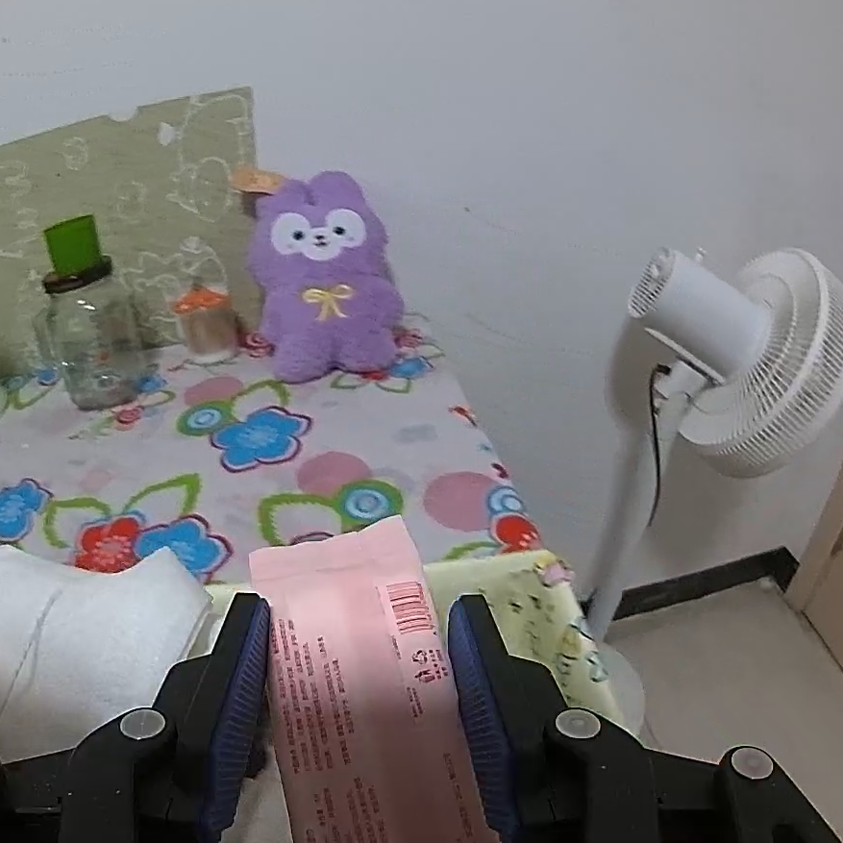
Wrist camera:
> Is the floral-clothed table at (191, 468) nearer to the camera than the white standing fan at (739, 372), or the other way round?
the floral-clothed table
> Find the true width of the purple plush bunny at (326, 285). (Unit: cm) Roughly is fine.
13 cm
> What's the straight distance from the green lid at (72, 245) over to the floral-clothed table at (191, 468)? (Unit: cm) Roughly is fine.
24 cm
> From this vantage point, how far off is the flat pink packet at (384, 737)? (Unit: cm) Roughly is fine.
10 cm
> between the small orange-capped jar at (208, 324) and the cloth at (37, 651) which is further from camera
the small orange-capped jar
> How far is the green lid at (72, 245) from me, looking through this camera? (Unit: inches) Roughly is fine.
19 in
